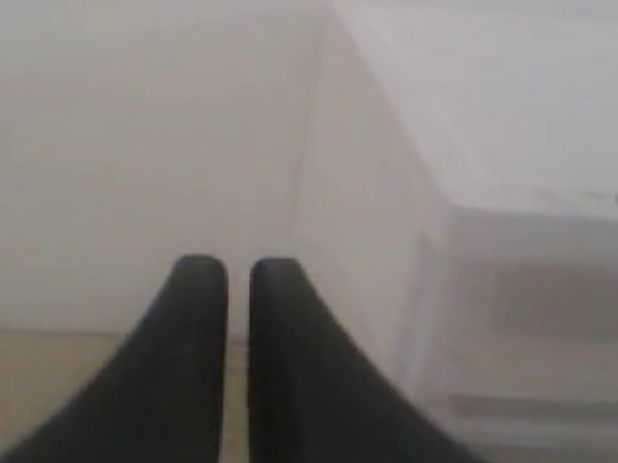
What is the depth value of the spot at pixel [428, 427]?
about 78 millimeters
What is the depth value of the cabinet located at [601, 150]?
about 379 millimeters
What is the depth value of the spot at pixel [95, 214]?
about 568 millimeters
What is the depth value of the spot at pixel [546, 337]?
about 369 millimeters
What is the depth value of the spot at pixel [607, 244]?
about 331 millimeters
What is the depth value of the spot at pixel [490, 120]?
about 395 millimeters
